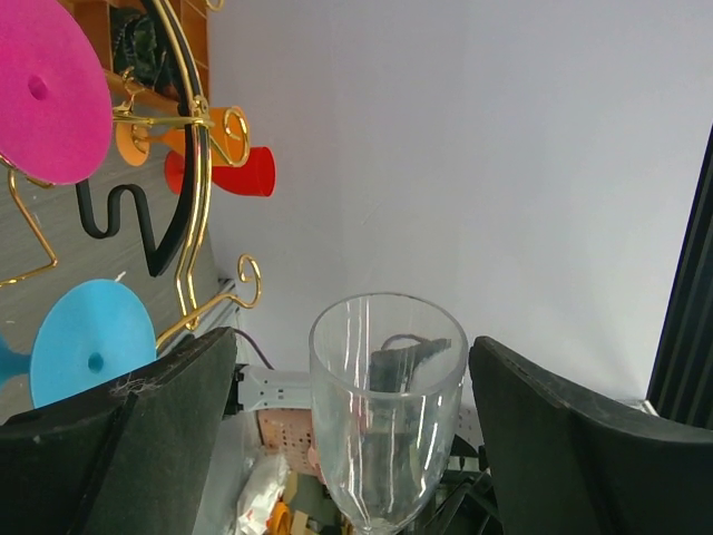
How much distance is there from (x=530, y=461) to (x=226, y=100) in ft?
2.82

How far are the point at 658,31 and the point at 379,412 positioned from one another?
2.719 feet

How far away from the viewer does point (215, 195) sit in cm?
88.0

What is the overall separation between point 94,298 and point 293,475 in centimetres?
109.0

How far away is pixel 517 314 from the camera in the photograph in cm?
89.1

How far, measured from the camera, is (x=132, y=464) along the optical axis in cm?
6.1

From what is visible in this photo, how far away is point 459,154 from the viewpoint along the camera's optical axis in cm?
78.7

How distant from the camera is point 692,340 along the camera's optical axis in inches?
36.22

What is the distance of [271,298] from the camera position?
0.96 metres

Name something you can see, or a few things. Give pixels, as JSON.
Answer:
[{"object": "wine glass", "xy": [386, 412]}]

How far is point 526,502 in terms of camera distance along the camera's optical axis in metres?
0.07

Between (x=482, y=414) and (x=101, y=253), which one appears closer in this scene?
(x=482, y=414)

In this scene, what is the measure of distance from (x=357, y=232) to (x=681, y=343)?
29.02 inches

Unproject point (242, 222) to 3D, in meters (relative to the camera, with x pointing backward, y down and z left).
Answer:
(-0.900, -0.098, 0.236)

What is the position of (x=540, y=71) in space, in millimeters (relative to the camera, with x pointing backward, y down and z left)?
(-720, -329, -306)

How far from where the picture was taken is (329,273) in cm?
92.1

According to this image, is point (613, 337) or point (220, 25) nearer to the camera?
point (220, 25)

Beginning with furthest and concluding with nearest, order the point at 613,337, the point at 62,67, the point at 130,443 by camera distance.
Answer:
the point at 613,337 > the point at 62,67 > the point at 130,443
